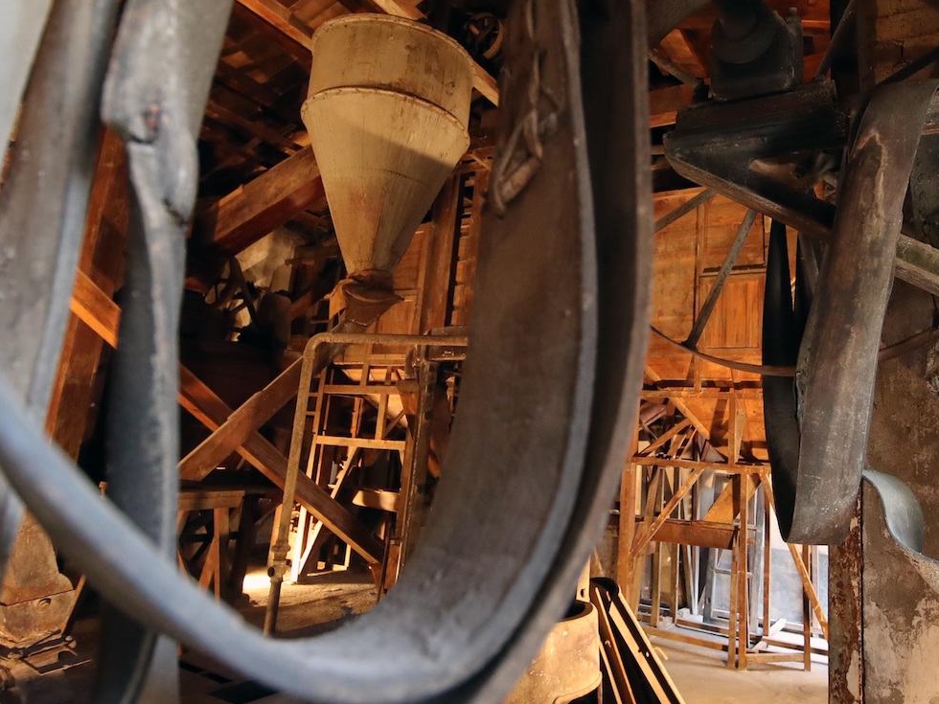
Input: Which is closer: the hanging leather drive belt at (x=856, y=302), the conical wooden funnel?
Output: the hanging leather drive belt
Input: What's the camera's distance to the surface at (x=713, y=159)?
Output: 159.6cm
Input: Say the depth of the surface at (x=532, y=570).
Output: 94.4cm
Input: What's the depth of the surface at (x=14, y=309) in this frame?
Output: 92.9cm
